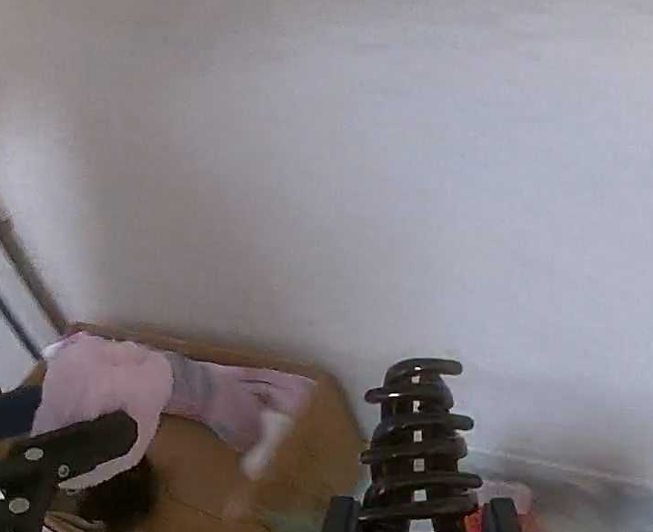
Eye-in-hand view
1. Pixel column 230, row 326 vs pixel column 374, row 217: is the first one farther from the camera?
Yes.
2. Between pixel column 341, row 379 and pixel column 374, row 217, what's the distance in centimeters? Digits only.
13.2
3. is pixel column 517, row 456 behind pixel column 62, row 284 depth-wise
No.
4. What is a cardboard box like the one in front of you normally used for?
It is normally used for storing or carrying things.
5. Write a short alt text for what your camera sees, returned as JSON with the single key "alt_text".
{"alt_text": "An open container with pink fabric items inside, next to a pale wall, with black gripper parts in the foreground."}
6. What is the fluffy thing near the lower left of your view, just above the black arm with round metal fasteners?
It is a soft, pale pink, fuzzy item that looks like fabric or plush.
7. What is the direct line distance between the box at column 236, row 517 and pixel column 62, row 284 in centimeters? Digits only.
33.9
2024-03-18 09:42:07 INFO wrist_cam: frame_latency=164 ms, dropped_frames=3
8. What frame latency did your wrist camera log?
The logged frame latency was 164 ms.
